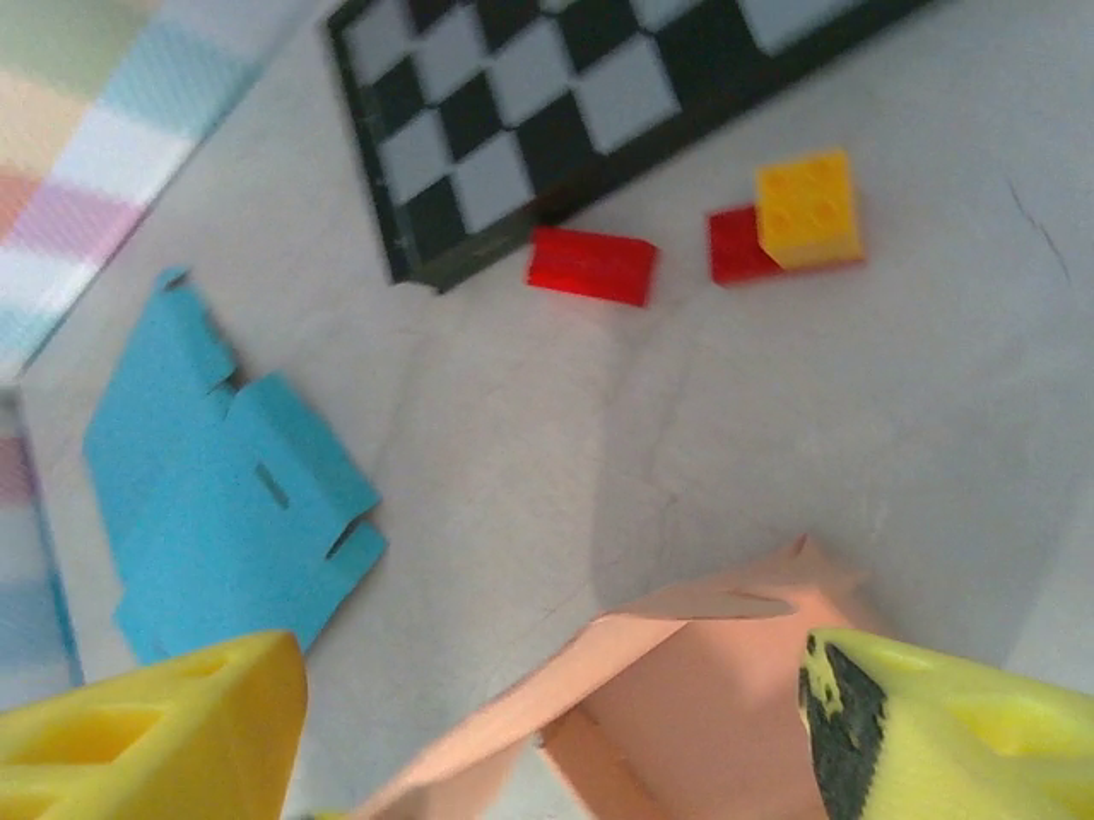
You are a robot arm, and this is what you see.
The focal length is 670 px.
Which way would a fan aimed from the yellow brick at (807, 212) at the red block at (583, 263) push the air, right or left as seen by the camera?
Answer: Left
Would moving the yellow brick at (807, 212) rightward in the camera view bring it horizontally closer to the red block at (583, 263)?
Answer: No
